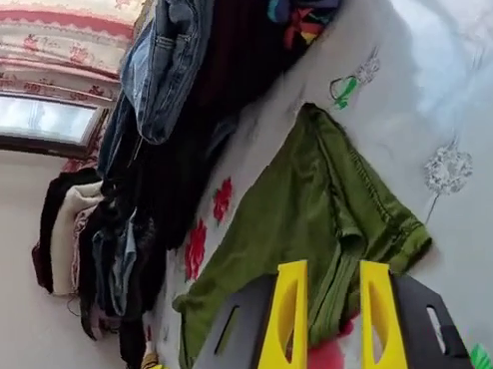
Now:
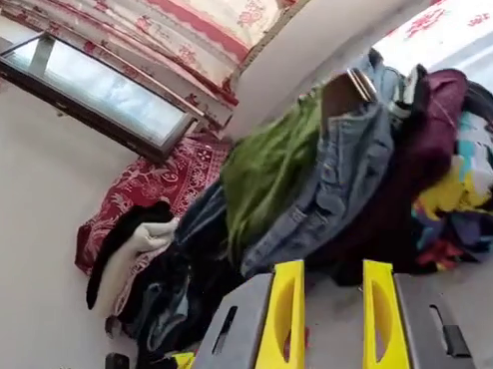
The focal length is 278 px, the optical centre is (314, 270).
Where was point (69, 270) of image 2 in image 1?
[36, 294]
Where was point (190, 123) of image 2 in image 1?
[102, 115]
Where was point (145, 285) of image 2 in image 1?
[90, 241]
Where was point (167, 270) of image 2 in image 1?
[103, 214]
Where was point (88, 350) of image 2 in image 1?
[79, 363]
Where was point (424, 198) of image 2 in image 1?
out of view
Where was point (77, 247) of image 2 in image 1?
[36, 269]
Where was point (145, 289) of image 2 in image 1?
[91, 246]
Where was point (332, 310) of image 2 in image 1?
[241, 142]
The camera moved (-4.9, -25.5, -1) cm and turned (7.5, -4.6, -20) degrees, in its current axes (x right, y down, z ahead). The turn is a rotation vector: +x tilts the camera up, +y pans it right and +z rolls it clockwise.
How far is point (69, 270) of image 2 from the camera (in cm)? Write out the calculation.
In image 1: (36, 294)
Lens distortion: too large to triangulate
Depth by eye ≈ 131.8 cm
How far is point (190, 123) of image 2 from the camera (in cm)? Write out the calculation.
In image 1: (102, 115)
Lens distortion: too large to triangulate
Depth by eye ≈ 163.3 cm
